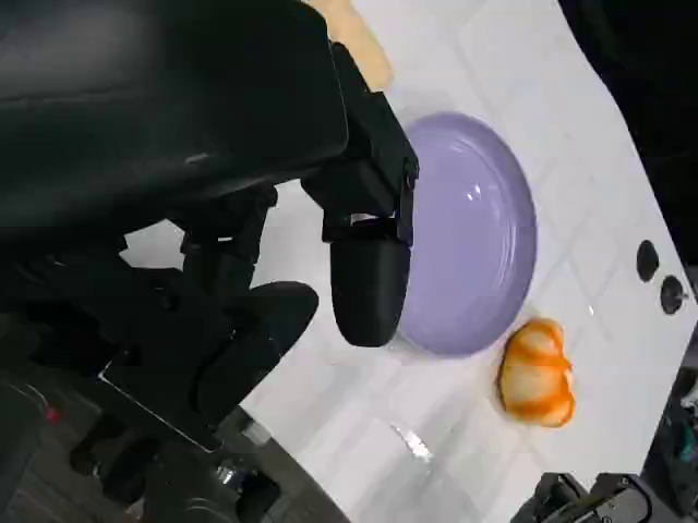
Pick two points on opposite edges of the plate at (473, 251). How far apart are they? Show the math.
Real size ≈ 20.1 cm
Edges: (465, 354), (474, 119)
Size in pixels = √((474 - 465)² + (354 - 119)²) = 235 px
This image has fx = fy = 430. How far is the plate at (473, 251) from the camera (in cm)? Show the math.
Distance = focal length · real size / size in pixels = 430 · 20.1 / 235 = 36.8 cm
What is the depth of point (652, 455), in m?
1.088
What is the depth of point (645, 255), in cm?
58.5
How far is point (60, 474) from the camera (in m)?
0.754
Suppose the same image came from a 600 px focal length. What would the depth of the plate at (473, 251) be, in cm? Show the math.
Distance = focal length · real size / size in pixels = 600 · 20.1 / 235 = 51.3 cm
